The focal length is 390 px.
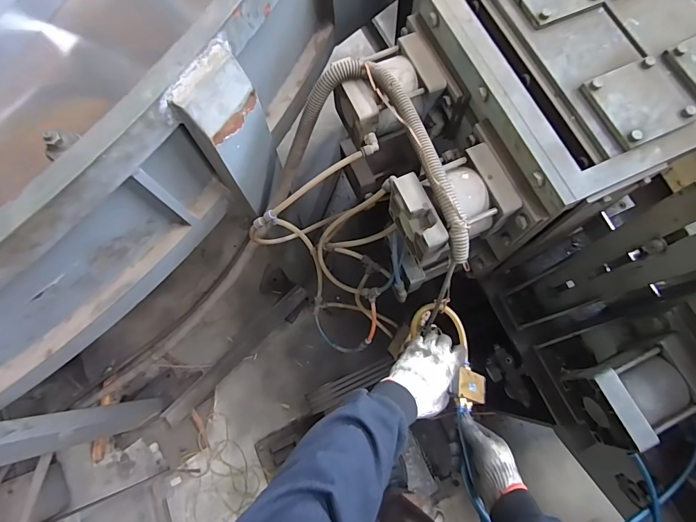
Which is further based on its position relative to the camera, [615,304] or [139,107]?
[615,304]

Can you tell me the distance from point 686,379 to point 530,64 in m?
0.585

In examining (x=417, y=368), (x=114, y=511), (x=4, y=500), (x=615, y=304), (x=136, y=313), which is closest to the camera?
(x=417, y=368)

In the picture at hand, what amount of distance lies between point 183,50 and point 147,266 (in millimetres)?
446

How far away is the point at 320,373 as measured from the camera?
5.287ft

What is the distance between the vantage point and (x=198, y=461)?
152.3cm

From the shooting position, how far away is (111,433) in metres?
1.513

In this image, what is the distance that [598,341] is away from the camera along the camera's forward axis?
869 millimetres

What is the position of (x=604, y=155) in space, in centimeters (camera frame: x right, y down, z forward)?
(41.0, -16.8, 60.0)

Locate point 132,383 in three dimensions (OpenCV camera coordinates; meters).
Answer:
(-0.856, 0.488, 1.610)

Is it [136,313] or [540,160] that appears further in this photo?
[136,313]

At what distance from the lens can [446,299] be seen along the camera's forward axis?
69.9 centimetres

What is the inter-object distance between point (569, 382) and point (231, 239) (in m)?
1.468

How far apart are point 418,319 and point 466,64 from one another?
46.5 centimetres

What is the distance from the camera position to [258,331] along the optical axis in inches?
66.90

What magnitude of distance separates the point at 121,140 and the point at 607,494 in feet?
4.526

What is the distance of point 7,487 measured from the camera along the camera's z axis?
1.199 metres

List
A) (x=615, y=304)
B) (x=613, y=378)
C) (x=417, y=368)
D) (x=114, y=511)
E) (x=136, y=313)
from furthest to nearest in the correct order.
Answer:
(x=136, y=313)
(x=114, y=511)
(x=615, y=304)
(x=613, y=378)
(x=417, y=368)

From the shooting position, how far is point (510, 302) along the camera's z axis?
993 millimetres

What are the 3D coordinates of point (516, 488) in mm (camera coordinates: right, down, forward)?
(231, 311, 521)

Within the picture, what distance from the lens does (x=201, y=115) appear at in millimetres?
662

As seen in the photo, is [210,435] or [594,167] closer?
[594,167]

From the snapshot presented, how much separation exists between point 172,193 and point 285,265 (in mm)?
735
